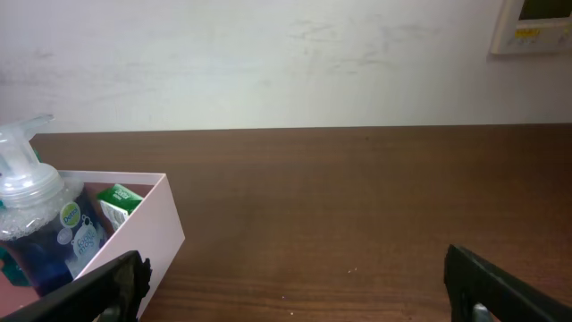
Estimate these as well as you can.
how far forward along the gripper's axis is the spray bottle relative to the finger tips
Answer in a sentence. Answer: The approach-axis offset between the TCP and the spray bottle is 13 centimeters.
How far to the left or right of where the gripper is pointing is the green packet at column 120, row 200? Answer in a sentence. Answer: I need to move sideways to line up with the green packet at column 120, row 200, and the move is 16 centimeters left.
Looking down from my wrist, is the spray bottle off to my left? Yes or no? Answer: Yes
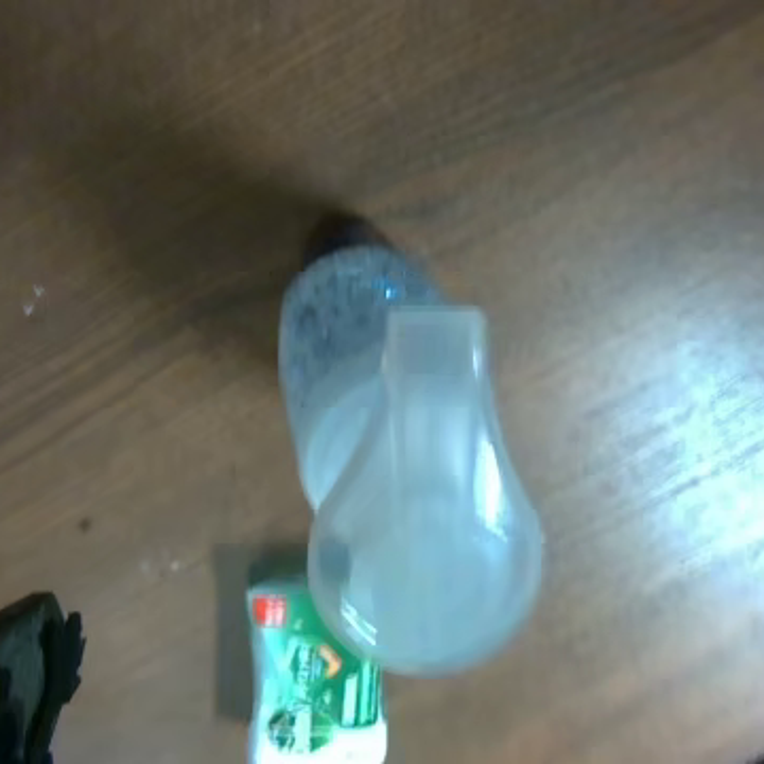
how far forward along the gripper's axis is the green packet relative to the finger tips
Answer in a sentence. Answer: The approach-axis offset between the TCP and the green packet is 12 centimeters.
How far to the left or right of where the gripper is pointing is the green packet? Answer in a sentence. Answer: I need to move sideways to line up with the green packet, and the move is 3 centimeters left.
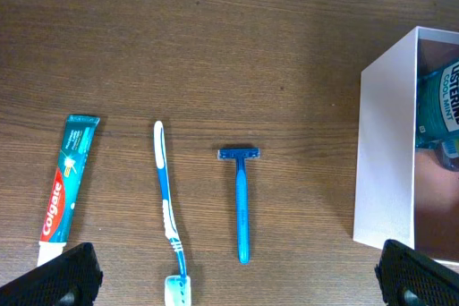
how far forward along the gripper's axis is the toothbrush at column 178, row 283 relative to the finger tips
Answer in a sentence. Answer: The approach-axis offset between the TCP and the toothbrush at column 178, row 283 is 12 centimeters.
How far to the left or right of where the gripper is pointing is the toothpaste tube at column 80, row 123? Answer in a sentence. Answer: I need to move sideways to line up with the toothpaste tube, and the move is 16 centimeters left.
